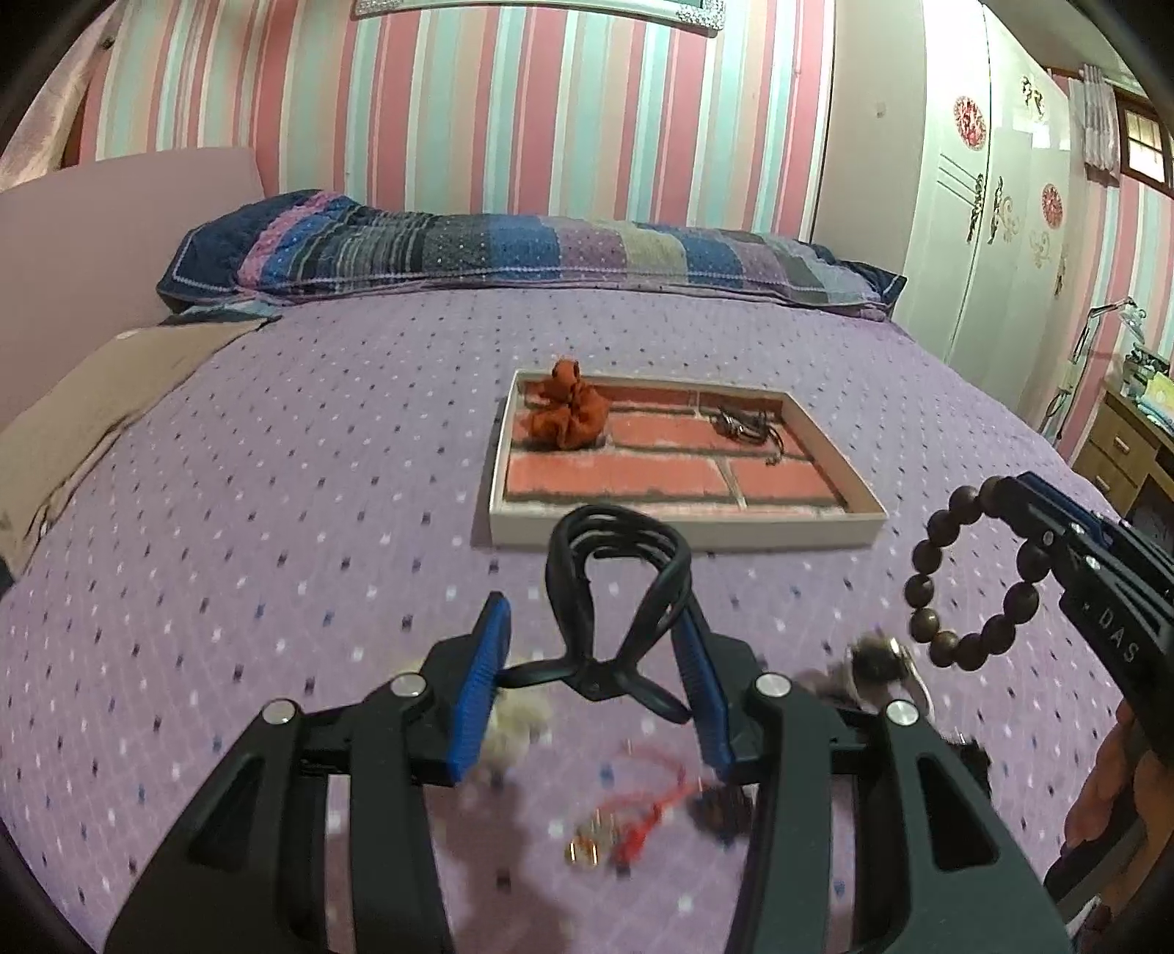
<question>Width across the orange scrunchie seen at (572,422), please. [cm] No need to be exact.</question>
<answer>Probably around 7 cm.</answer>
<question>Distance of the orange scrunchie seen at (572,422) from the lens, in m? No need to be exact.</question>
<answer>Roughly 0.41 m.</answer>
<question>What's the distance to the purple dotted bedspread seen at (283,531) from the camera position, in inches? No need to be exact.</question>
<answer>Estimated at 12 in.</answer>
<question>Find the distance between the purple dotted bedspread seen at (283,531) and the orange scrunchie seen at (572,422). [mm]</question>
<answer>About 267 mm, straight-line.</answer>
